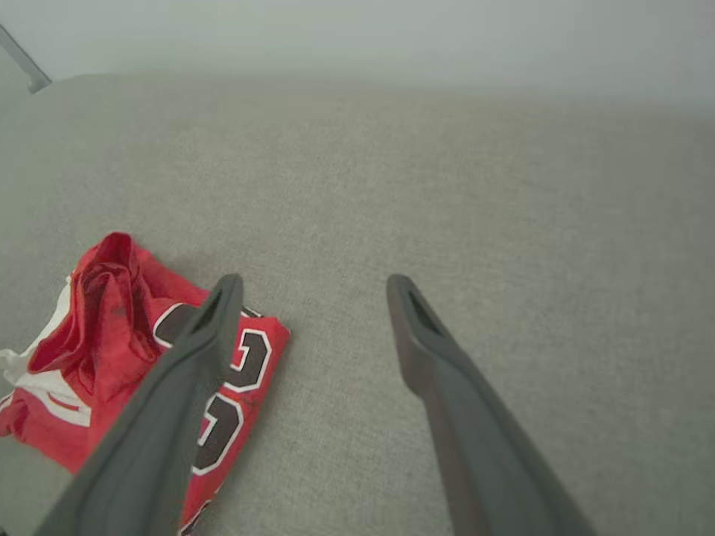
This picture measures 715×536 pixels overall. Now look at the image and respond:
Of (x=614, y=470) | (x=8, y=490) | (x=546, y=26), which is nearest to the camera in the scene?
(x=614, y=470)

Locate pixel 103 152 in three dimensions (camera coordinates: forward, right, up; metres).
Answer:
(0.394, -0.305, 0.139)

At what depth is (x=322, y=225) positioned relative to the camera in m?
0.299

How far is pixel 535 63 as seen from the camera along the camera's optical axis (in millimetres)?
468

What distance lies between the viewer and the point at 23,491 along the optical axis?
0.234 meters

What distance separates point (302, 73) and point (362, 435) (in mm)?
558

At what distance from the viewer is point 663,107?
46.3 centimetres

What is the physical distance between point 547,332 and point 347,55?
476mm

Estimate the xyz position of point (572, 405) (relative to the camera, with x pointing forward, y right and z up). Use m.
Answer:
(0.223, 0.123, -0.079)

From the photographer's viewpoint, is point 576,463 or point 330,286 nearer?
point 576,463

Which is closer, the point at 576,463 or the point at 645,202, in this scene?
the point at 576,463

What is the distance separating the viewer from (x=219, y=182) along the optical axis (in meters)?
0.340

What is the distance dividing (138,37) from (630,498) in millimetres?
891

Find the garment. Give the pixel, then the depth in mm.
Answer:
(118, 357), 194 mm

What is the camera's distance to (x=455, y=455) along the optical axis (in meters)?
0.066

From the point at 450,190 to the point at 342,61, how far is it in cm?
35.6

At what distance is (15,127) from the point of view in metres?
0.473

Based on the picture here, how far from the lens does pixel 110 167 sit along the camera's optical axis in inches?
14.79
